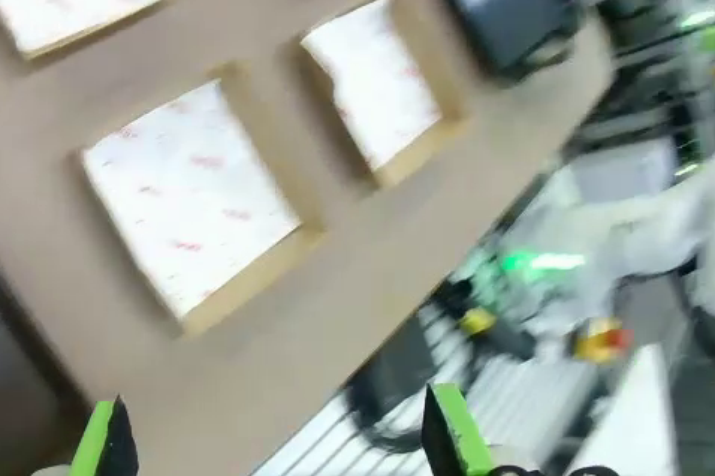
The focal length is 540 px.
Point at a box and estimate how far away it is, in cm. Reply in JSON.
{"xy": [214, 217], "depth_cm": 38.4}
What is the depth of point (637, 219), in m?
0.661
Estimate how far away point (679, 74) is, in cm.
172.5
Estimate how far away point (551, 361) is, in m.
0.831
